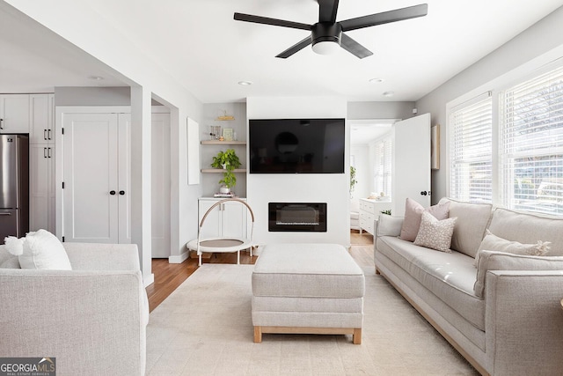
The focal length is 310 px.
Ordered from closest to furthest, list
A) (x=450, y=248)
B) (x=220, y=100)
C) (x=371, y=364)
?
(x=371, y=364), (x=450, y=248), (x=220, y=100)

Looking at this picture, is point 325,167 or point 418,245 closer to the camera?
point 418,245

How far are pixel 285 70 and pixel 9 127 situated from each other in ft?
12.8

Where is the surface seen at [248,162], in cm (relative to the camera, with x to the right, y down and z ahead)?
(-52, -40, 488)

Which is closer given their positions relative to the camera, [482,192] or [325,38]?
[325,38]

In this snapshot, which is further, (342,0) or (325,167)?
(325,167)

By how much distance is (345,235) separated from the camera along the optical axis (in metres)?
4.91

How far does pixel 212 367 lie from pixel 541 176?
9.70 ft

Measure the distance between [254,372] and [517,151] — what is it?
2.94m

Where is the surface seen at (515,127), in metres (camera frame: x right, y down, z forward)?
(2.19, -0.57, 2.91)

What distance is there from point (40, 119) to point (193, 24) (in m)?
3.17

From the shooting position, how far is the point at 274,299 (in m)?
2.08

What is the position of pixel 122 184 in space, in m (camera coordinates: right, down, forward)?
(-2.14, -0.05, 4.20)

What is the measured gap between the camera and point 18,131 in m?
4.30

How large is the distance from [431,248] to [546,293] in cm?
142

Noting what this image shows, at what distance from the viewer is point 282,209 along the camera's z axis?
4.93m

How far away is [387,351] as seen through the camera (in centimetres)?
201

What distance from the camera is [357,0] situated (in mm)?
2250

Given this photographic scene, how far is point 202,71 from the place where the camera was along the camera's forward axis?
373cm

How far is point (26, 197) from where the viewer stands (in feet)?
13.9

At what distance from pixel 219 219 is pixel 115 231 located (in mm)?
1439

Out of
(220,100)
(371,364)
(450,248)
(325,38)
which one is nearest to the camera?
(371,364)

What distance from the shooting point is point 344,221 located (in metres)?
4.90
